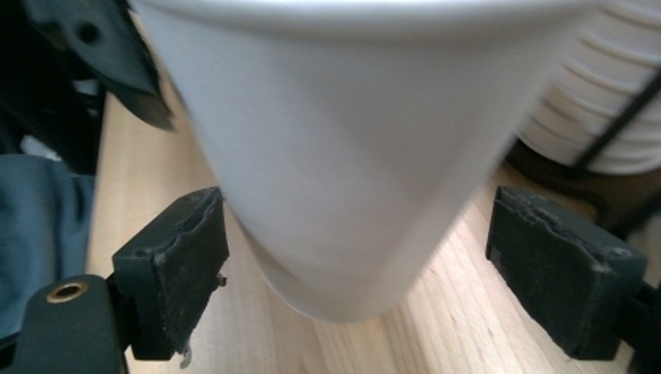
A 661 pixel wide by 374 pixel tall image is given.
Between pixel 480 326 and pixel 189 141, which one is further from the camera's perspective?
pixel 189 141

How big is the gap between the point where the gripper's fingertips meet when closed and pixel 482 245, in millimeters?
107

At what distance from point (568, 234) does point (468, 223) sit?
0.128 meters

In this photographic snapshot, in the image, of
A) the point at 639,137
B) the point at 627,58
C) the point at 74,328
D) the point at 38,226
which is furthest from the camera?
the point at 38,226

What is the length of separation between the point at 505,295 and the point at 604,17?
128 millimetres

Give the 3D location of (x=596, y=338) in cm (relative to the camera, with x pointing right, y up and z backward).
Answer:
(5.1, -2.9, -6.4)

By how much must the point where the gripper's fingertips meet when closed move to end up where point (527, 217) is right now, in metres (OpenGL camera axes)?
(0.037, -0.001, 0.035)

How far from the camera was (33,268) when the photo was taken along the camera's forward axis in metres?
0.188

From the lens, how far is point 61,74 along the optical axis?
12.68 inches

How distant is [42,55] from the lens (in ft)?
1.000

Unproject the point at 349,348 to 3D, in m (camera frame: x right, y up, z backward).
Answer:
(0.010, -0.081, -0.169)

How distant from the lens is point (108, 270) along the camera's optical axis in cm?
21.4

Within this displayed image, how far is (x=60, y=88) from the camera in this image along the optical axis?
1.074ft

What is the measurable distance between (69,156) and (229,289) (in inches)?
11.63

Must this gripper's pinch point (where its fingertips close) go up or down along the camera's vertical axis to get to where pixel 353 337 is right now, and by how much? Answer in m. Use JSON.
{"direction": "down", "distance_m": 0.070}

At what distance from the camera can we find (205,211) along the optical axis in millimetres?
82

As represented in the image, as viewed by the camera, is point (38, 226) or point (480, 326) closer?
point (480, 326)

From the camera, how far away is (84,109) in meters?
0.351

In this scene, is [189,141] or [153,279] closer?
[153,279]

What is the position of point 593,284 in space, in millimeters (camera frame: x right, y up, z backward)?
(48, -18, -61)

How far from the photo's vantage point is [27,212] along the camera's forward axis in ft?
0.707

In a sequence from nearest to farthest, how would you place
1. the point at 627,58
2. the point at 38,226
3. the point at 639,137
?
the point at 627,58 → the point at 639,137 → the point at 38,226

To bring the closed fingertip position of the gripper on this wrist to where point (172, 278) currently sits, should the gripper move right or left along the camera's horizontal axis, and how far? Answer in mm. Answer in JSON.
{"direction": "left", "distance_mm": 39}

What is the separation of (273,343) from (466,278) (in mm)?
107

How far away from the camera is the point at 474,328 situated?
16.5 cm

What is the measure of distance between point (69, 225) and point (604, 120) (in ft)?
1.056

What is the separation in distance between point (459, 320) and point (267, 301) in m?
0.101
